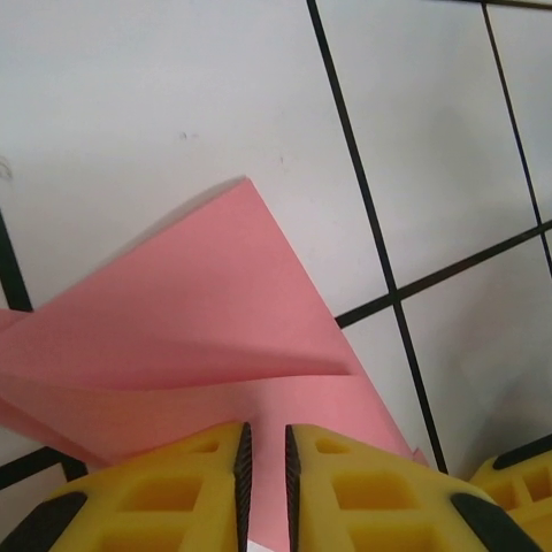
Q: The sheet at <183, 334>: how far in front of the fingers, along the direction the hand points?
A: approximately 1.8 centimetres
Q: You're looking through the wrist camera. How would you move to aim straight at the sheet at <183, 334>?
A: 1.9 centimetres left, then 1.5 centimetres up
